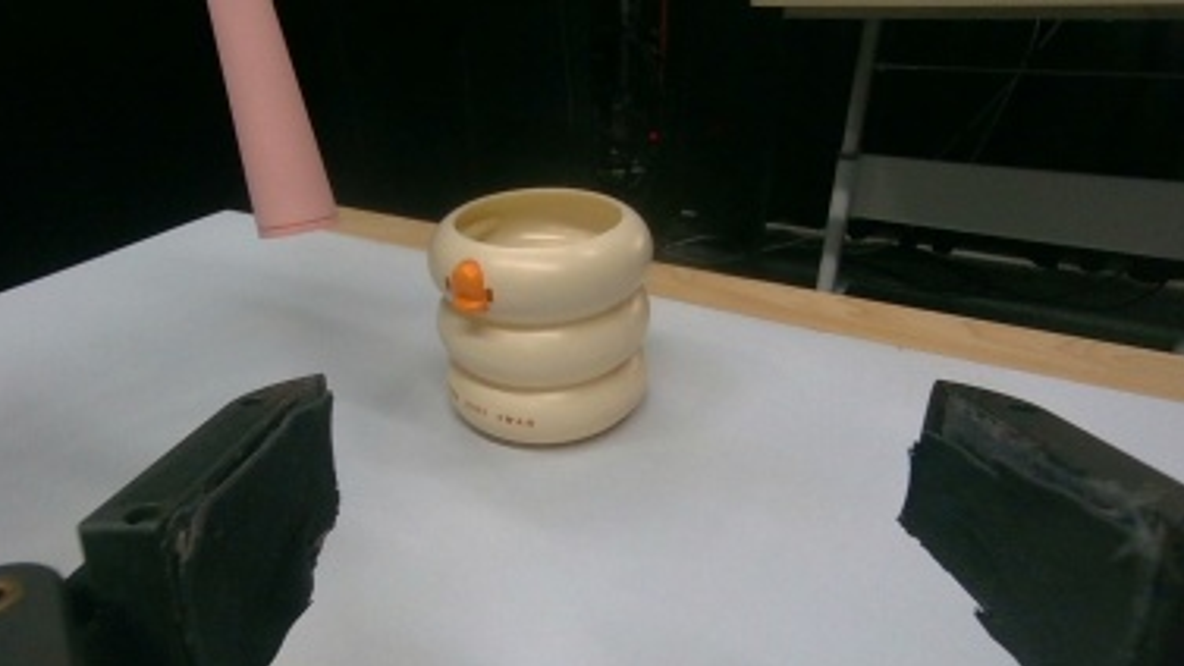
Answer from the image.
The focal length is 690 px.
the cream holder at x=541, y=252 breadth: 0.097 m
